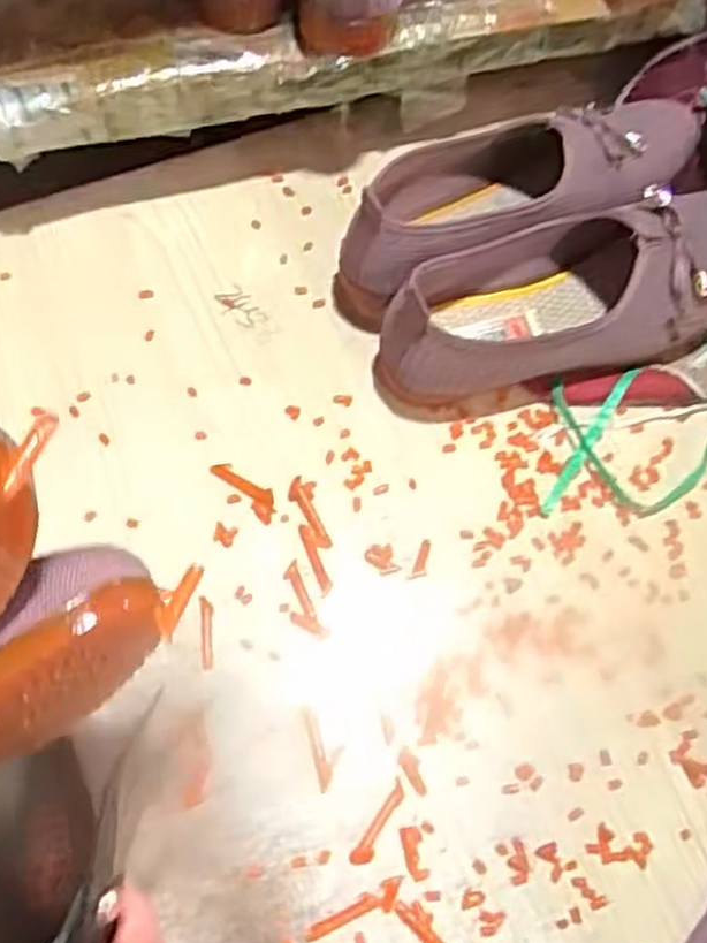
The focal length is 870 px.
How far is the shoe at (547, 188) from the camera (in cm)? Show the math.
Edge pixels: (333, 298), (696, 114)
True span across the line of sight ≈ 25.8 cm
Span in pixels = √((696 - 333)² + (298 - 114)²) = 407 px
Distance from the camera = focal length × true span / span in pixels = 870 × 25.8 / 407 = 55.1 cm
